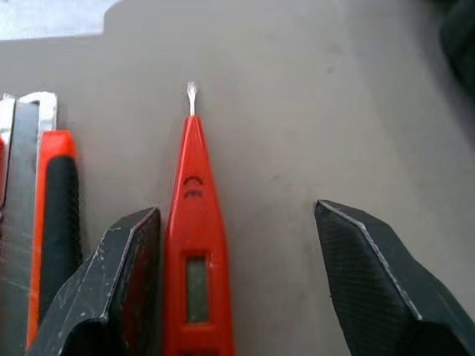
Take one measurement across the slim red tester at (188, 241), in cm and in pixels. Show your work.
True size ≈ 1.7 cm
Edges: (165, 241), (226, 241)
Size in pixels = 226 - 165 = 61 px
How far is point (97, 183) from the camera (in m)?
0.10
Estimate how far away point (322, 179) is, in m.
0.11
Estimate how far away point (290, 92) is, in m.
0.12
